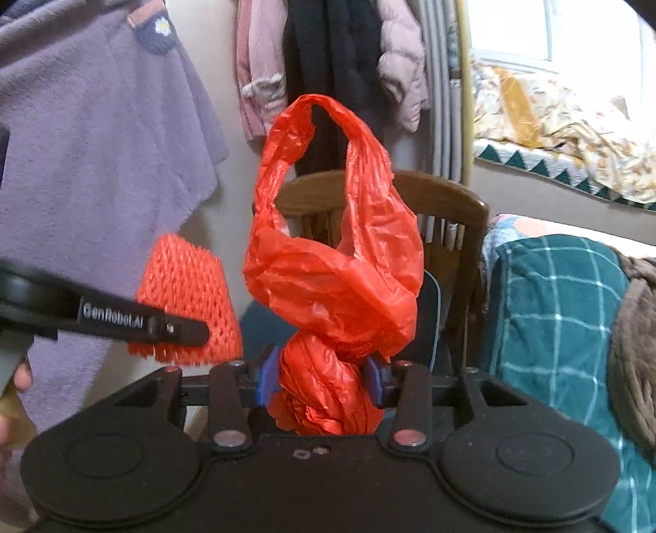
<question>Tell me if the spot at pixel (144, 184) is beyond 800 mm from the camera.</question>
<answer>No</answer>
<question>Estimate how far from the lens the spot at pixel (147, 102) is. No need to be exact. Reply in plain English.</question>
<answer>It's roughly 472 mm from the lens.</answer>
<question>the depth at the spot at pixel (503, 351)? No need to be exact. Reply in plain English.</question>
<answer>Estimated at 429 mm.</answer>
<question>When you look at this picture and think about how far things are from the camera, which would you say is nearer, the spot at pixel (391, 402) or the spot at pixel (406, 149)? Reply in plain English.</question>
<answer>The spot at pixel (391, 402).</answer>
